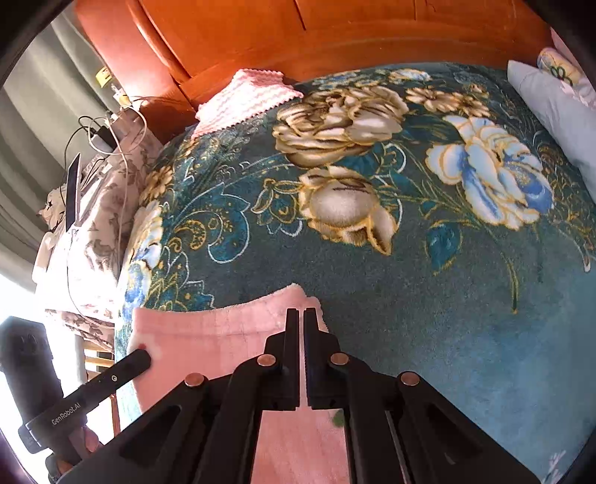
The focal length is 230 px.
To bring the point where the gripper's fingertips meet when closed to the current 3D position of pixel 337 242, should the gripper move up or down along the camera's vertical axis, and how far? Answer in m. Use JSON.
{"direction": "up", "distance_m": 0.049}

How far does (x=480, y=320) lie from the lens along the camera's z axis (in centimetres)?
14.0

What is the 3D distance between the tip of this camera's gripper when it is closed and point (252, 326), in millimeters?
63

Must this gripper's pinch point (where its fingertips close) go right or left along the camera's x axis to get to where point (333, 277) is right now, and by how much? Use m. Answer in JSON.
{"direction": "right", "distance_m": 0.031}

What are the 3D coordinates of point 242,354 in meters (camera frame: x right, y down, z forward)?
(-0.044, 0.078, 0.167)

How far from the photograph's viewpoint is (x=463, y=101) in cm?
24.2

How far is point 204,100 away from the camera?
15.73 inches

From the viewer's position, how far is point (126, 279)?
0.275 meters

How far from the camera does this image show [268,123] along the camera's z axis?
33.5 cm

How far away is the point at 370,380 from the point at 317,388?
0.060 feet

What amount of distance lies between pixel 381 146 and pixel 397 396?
0.273m

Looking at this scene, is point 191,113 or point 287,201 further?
point 191,113

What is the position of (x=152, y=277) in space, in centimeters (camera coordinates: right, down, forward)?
(-19.1, 2.8, 25.7)

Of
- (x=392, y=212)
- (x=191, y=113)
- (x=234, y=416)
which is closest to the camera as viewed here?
(x=234, y=416)

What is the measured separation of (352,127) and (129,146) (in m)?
0.456

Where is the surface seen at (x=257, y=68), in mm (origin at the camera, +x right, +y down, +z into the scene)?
(-84, -398, 359)

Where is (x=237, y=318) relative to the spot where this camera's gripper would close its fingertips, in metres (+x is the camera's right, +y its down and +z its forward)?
(-0.051, 0.016, 0.052)

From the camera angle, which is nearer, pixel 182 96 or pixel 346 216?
pixel 346 216

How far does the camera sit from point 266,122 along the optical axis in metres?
0.338

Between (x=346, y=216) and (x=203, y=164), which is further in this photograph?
(x=203, y=164)

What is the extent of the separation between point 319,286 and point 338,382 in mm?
128

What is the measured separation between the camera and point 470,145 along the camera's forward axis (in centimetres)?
21.1

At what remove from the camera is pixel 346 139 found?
268mm

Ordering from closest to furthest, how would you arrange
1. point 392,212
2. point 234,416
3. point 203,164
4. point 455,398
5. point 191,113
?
point 234,416, point 455,398, point 392,212, point 203,164, point 191,113

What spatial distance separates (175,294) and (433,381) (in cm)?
27.1

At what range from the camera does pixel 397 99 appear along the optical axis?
0.281 metres

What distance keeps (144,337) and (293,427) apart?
0.149m
